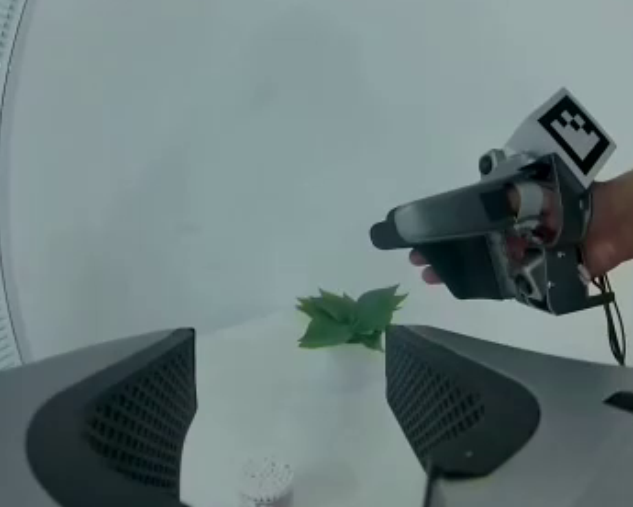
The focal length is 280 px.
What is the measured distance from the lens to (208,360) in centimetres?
50.3

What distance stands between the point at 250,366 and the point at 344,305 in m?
0.207

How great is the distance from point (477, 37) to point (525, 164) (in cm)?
69.8

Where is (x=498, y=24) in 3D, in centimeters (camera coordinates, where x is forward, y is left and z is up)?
(53.8, -53.9, 62.1)

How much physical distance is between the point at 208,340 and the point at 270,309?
0.708 ft

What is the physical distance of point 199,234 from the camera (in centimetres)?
71.3

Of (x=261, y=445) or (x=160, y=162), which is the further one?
(x=160, y=162)

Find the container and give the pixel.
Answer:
[266,485]

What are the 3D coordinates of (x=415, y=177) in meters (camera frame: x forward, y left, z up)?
(0.655, -0.251, 0.185)

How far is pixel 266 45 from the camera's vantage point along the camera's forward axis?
22.41 inches

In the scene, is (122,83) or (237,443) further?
(122,83)

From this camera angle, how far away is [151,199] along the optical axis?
0.692m

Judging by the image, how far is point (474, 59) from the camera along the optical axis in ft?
1.875

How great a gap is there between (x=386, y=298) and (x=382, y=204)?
0.957 feet

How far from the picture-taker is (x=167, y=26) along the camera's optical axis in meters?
0.544

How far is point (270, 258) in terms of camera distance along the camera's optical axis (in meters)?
0.718

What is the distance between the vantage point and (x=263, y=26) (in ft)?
1.816

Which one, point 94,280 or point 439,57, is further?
point 94,280
